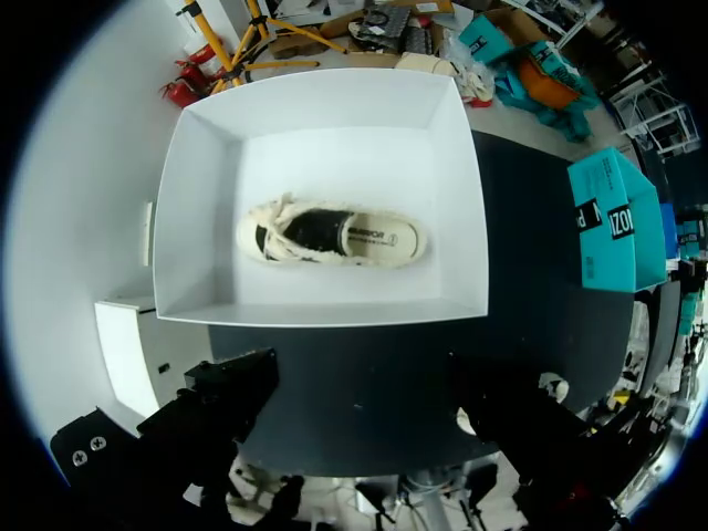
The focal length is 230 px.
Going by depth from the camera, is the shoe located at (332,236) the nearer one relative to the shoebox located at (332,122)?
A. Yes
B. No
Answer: A
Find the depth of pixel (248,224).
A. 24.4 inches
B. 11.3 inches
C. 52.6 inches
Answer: B
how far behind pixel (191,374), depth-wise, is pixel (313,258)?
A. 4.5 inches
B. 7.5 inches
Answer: B
